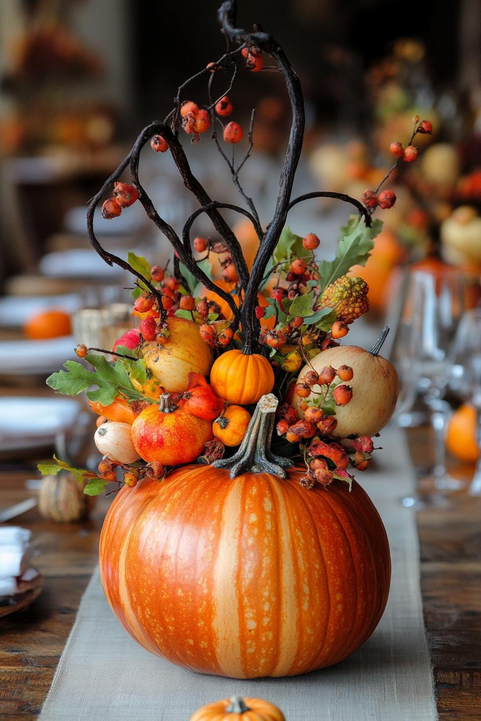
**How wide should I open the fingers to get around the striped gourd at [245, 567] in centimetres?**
25.3cm

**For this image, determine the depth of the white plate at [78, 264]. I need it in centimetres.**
357.0cm

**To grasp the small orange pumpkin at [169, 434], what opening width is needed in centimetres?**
7.0cm

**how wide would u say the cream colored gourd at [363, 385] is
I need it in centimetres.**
9.5cm

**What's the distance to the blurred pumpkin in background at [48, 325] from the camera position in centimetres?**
235.7cm

